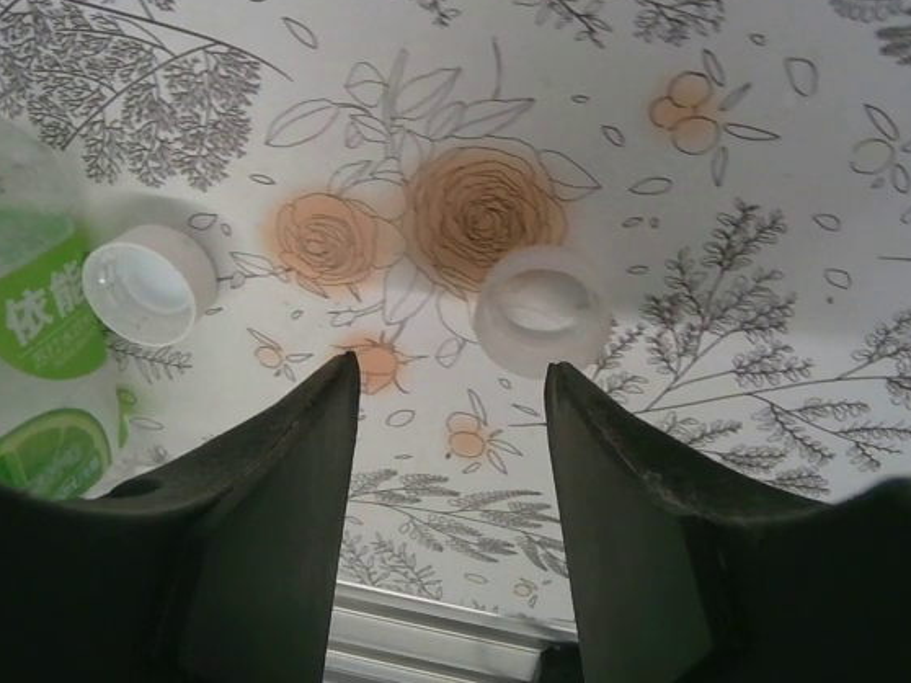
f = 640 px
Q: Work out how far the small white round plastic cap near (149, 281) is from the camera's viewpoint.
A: Approx. 17.5 cm
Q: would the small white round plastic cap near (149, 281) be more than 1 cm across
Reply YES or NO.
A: YES
